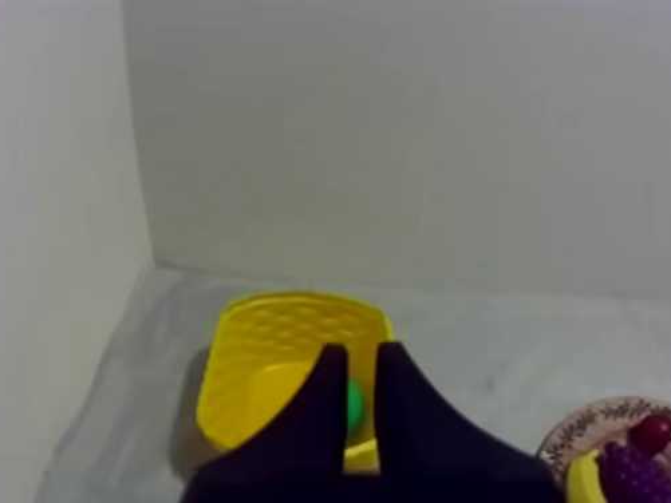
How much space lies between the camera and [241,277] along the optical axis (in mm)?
805

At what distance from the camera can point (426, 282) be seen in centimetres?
79.8

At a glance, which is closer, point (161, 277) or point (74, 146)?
point (74, 146)

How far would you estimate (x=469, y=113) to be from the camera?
665 mm

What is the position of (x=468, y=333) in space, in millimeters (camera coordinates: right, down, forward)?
(189, 118, 720)

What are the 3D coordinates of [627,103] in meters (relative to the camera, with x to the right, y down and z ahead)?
(0.415, -0.213, 0.632)

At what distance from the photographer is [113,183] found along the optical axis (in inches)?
25.78

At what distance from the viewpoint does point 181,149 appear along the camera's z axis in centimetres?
71.9

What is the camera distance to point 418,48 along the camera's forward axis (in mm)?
626

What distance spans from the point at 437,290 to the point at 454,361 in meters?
0.153

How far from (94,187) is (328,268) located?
1.210ft

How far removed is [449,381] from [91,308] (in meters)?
0.470

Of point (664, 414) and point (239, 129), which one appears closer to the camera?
point (664, 414)

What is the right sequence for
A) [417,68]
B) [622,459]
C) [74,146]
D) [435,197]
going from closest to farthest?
[622,459] → [74,146] → [417,68] → [435,197]

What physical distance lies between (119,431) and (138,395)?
0.059 m

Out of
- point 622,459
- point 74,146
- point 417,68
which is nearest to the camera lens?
point 622,459

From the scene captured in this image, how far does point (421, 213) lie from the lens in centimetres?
74.2

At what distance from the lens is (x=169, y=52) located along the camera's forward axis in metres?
0.648

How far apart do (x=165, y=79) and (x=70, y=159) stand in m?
0.200

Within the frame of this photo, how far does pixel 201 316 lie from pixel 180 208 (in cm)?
17.0

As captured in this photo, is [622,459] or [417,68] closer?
[622,459]

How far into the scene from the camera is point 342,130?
691mm

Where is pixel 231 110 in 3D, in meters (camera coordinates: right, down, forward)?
(-0.144, -0.194, 0.686)
